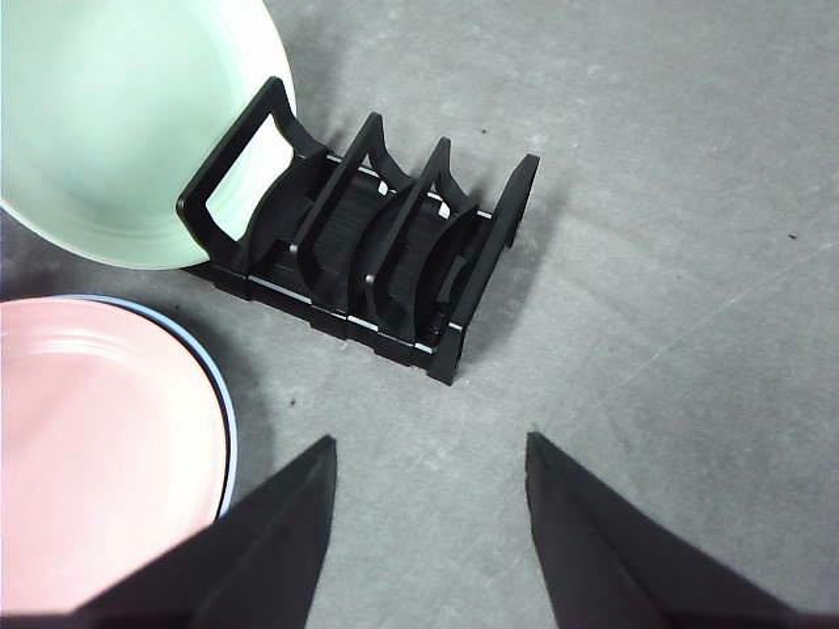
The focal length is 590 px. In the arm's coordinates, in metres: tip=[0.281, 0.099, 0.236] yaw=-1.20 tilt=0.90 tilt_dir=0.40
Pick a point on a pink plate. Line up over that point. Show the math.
Pink plate: at (114, 446)
Where the gripper would land: (437, 577)
Gap right in the picture ≈ -0.177 m
Gap up in the picture ≈ 0.063 m
Picture right, in the arm's axes = (cos(yaw), sin(yaw)) = (cos(-1.20), sin(-1.20)) = (0.362, -0.932)
Picture up, in the arm's axes = (-sin(yaw), cos(yaw)) = (0.932, 0.362)
Move = gap right * picture right + gap up * picture up = -0.177 * (0.362, -0.932) + 0.063 * (0.932, 0.362) = (-0.005, 0.188) m
Goal = tip + move = (0.281, 0.099) + (-0.005, 0.188) = (0.276, 0.287) m
Distance to move = sqrt((-0.005)^2 + 0.188^2) = 0.188 m
Lined up already (within 0.02 m)? 0.188 >= 0.02, so no
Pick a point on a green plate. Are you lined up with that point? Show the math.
Green plate: at (123, 91)
Where the gripper would land: (437, 577)
Gap right in the picture ≈ -0.179 m
Gap up in the picture ≈ 0.240 m
Picture right, in the arm's axes = (cos(yaw), sin(yaw)) = (cos(-1.20), sin(-1.20)) = (0.362, -0.932)
Picture up, in the arm's axes = (-sin(yaw), cos(yaw)) = (0.932, 0.362)
Move = gap right * picture right + gap up * picture up = -0.179 * (0.362, -0.932) + 0.240 * (0.932, 0.362) = (0.159, 0.254) m
Goal = tip + move = (0.281, 0.099) + (0.159, 0.254) = (0.440, 0.353) m
Distance to move = sqrt(0.159^2 + 0.254^2) = 0.300 m
Lined up (within 0.02 m)? 0.300 >= 0.02, so no
